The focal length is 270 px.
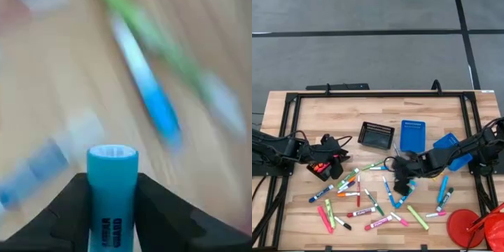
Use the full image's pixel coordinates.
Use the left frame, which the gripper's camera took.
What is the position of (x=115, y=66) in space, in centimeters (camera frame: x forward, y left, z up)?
(19.4, 0.8, 4.1)

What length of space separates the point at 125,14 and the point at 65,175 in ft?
0.388

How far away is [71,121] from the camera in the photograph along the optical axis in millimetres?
182

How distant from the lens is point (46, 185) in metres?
0.170

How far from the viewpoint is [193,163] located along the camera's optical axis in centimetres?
17.8

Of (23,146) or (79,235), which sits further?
(23,146)

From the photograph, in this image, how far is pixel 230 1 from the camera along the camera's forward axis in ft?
0.688

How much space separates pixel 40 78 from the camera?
190 millimetres

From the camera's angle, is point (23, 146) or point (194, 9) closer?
point (23, 146)

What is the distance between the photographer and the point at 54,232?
2.34 inches

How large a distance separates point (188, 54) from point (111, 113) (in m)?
0.067

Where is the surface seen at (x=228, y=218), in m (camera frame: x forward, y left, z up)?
(0.170, -0.060, -0.055)

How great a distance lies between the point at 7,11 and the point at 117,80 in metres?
0.103

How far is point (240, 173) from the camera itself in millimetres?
177

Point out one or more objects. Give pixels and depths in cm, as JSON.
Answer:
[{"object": "light-blue marker", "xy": [111, 163], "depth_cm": 8.8}]

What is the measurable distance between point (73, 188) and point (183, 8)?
168mm

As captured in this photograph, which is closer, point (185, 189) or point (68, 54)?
point (185, 189)

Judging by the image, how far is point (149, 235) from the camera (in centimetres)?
8.3
